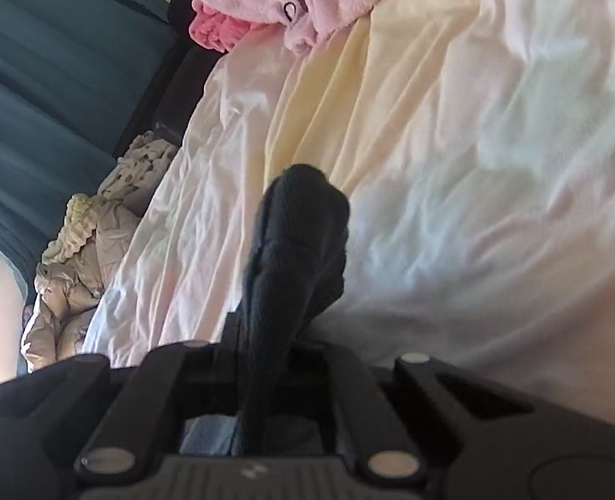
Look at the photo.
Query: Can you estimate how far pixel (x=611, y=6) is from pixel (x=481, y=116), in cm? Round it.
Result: 10
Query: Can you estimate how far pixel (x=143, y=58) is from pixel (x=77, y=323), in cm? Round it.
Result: 110
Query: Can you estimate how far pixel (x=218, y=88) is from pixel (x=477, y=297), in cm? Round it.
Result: 55
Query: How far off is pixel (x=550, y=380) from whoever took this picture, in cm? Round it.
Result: 15
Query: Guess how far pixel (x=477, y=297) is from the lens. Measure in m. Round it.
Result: 0.20
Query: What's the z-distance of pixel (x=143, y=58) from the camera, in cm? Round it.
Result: 169
